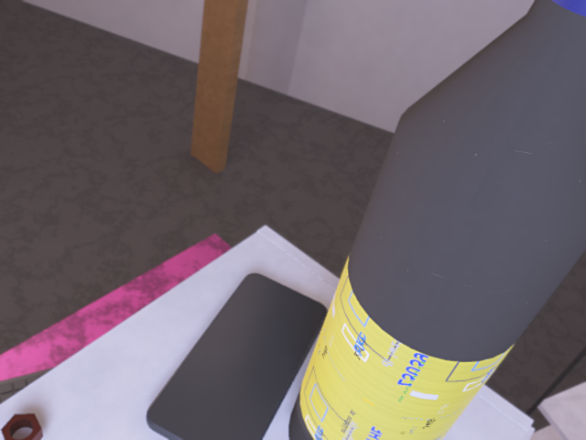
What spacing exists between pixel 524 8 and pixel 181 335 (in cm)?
253.5

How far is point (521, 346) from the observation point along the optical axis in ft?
6.996

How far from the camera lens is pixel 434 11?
2.618 metres

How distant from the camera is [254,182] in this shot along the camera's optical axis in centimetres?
252.9

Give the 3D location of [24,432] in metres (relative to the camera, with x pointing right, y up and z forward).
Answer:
(-0.160, -0.126, 0.345)

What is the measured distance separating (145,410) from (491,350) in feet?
0.743

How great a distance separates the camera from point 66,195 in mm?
2253

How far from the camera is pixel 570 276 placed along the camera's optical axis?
247.4 centimetres

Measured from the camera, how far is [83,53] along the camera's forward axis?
9.983 ft

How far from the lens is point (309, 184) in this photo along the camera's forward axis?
259.3 cm

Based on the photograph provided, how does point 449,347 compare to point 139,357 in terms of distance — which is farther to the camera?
point 139,357

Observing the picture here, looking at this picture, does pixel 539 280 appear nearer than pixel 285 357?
Yes

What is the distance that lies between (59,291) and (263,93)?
160.1cm

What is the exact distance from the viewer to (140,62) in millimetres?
3084

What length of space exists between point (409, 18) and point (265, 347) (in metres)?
2.543

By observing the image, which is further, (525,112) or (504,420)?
(504,420)

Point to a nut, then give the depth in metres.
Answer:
(20, 423), 0.343 metres

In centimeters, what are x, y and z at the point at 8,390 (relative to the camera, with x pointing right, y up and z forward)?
(-43.2, -25.8, 87.9)
